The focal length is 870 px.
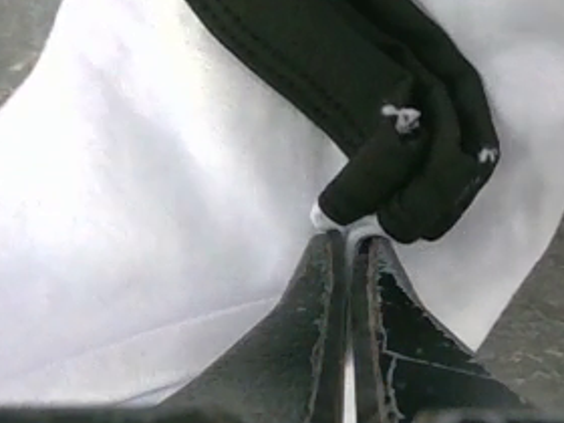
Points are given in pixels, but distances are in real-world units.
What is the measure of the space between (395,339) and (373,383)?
0.038ft

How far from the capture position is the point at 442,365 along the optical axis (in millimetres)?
89

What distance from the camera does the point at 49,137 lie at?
17.4 cm

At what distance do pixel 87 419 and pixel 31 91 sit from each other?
0.15m

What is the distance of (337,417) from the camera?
76 mm

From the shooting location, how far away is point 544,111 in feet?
0.49

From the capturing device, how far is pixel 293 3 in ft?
0.48

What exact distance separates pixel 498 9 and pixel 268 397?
0.10 meters

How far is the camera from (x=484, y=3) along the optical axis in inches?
5.96

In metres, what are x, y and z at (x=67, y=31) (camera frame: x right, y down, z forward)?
(-0.041, -0.035, 0.171)

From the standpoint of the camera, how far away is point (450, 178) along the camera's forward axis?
0.15 m

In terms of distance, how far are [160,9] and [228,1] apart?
2.0cm

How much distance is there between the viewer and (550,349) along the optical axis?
165 millimetres

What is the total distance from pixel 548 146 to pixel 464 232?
0.02 m

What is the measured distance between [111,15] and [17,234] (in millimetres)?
48

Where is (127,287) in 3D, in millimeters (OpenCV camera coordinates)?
(-30, 14, 175)

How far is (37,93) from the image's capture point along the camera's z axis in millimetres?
174

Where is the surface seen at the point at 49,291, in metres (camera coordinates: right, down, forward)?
(-0.046, 0.016, 0.180)
